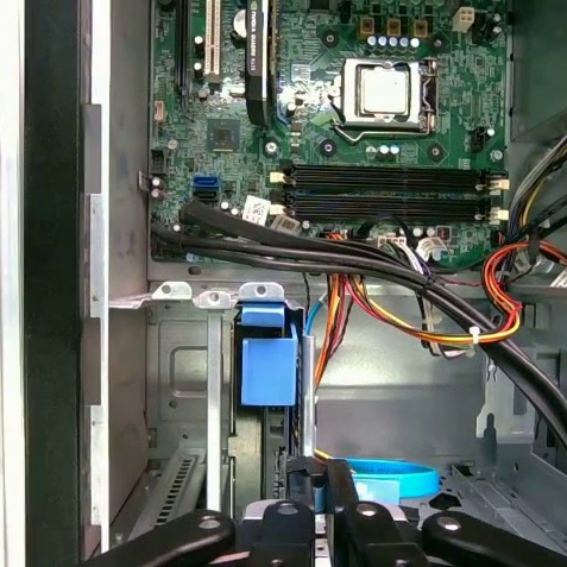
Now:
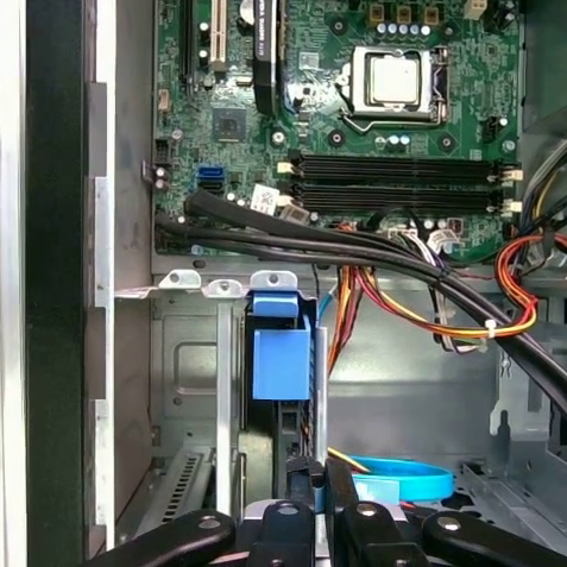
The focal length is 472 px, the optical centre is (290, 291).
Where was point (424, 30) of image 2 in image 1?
[414, 42]
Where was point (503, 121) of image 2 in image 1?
[490, 131]
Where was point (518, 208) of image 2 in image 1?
[506, 216]
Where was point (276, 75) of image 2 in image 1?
[267, 89]
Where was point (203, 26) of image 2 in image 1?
[198, 40]
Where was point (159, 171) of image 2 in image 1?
[155, 181]
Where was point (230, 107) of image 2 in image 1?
[224, 118]
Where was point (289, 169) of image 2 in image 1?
[281, 178]
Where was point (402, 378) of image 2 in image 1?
[393, 382]
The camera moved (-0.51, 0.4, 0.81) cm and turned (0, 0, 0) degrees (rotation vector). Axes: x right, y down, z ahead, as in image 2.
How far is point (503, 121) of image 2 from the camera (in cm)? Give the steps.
In image 1: (490, 131)
Lens distortion: small
Corrected for the turn = (490, 131) rotated by (0, 0, 0) degrees = (490, 131)
Shift in x = 490 − 503 = -13 px
Pixels from centre = 490 − 290 = 200 px
Depth = (focal length × move right − pixels from centre × move ahead) / shift = (472 × (-0.51) − 200 × 0.81) / (-13) = (-240.72 − 162) / (-13) = -402.72 / (-13) = 31.0 cm
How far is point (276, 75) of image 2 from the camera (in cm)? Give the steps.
In image 1: (267, 89)
Lens distortion: small
Corrected for the turn = (267, 89) rotated by (0, 0, 0) degrees = (267, 89)
Shift in y = 89 − 75 = 14 px
Pixels from centre = 89 − 291 = -202 px
Depth = (focal length × move down − pixels from centre × move ahead) / shift = (472 × 0.4 − (-202) × 0.81) / 14 = (188.8 − (-163.62)) / 14 = 352.42 / 14 = 25.2 cm
